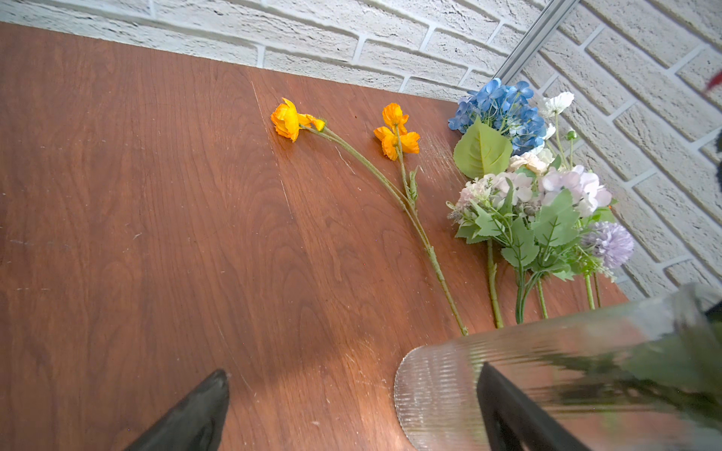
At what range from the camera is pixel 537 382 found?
0.130 meters

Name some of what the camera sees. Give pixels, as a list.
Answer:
- clear ribbed vase (430, 395)

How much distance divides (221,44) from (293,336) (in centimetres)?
40.8

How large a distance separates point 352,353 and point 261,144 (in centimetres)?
25.7

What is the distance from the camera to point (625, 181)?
0.498 metres

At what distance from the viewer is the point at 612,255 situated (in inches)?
13.51

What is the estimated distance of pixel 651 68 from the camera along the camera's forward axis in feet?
1.477

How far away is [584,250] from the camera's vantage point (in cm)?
35.2

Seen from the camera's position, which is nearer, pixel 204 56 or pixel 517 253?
pixel 517 253

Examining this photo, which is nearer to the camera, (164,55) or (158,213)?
(158,213)

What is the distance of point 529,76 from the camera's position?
0.607 meters

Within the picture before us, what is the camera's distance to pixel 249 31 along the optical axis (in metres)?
0.377

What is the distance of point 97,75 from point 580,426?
495 millimetres

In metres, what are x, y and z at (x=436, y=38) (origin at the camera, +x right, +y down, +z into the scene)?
(0.160, -0.359, 0.499)

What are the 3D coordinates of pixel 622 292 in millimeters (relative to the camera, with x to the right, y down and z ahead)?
(519, 108, 490)

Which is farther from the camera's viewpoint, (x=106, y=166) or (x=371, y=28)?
(x=371, y=28)

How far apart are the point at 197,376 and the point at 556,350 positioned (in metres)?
0.232

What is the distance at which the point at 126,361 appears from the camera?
177mm
